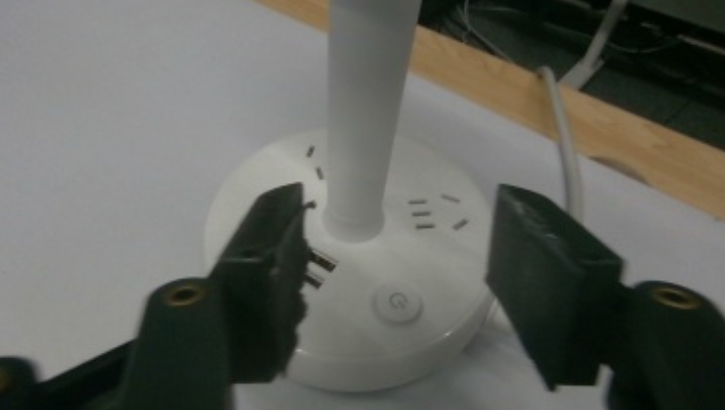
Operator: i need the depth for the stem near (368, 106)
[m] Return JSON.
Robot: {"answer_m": 0.122}
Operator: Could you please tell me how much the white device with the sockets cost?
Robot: Sorry, the photo can't show its price.
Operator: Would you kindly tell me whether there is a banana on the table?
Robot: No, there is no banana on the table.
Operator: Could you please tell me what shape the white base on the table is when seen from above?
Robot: The white base is round, like a disc.
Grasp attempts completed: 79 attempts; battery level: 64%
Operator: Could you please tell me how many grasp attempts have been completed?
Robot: 79 grasp attempts have been completed.
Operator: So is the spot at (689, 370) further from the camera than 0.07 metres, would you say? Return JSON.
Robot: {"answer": false}
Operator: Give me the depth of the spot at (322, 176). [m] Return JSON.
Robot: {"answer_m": 0.187}
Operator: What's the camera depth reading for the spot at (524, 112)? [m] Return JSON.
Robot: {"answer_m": 0.317}
